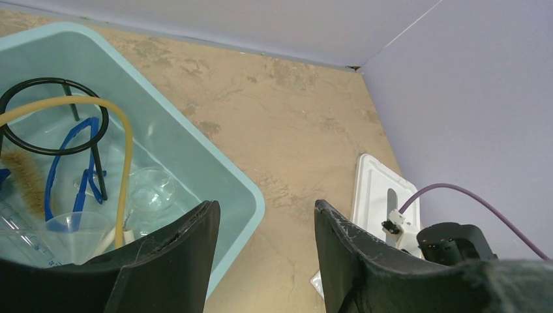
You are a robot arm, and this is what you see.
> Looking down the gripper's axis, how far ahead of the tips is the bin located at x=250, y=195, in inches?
Approx. 4.1 in
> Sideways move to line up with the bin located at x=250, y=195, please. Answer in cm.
Left 2.7 cm
